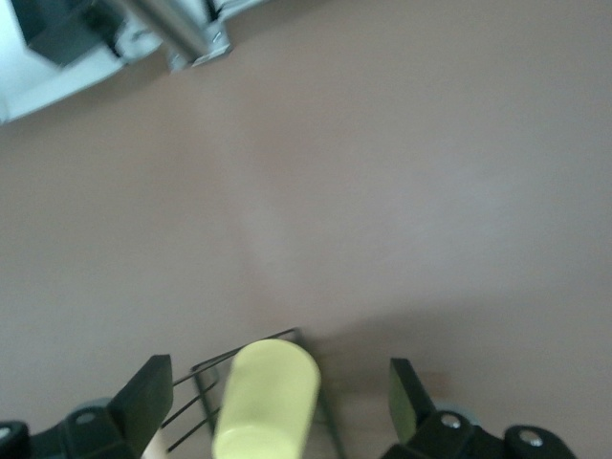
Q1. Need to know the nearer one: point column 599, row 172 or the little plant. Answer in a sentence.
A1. This photo doesn't show any little plant.

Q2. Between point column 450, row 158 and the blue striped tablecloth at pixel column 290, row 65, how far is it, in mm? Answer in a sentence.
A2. I can't spot any blue striped tablecloth.

Q3. How far does the yellow cup lie from the point of view of this shot, in mm? Answer in a sentence.
A3. Seen from the camera, the yellow cup lies at a depth of 259 mm.

